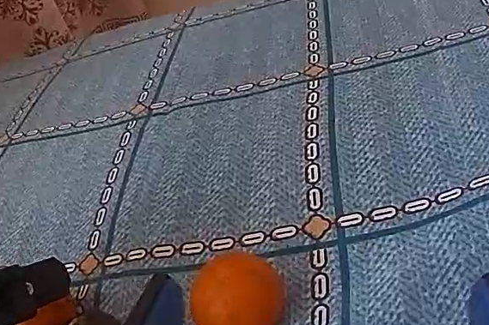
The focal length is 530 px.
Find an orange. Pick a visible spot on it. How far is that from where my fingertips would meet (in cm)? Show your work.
Where the fingertips would meet: at (326, 294), depth: about 12.9 cm
Orange: at (239, 290), depth: about 19.9 cm
Forward = object depth - fingertip depth = 19.9 - 12.9 = 7.0 cm
Right of the fingertips: about -3.3 cm
Down from the fingertips: about 1.8 cm
Distance = sqrt(forward^2 + right^2 + down^2) = sqrt(7.0^2 + (-3.3)^2 + 1.8^2) = 7.9 cm
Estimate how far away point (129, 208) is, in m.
0.283
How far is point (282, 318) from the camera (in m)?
0.217
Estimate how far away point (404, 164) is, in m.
0.261
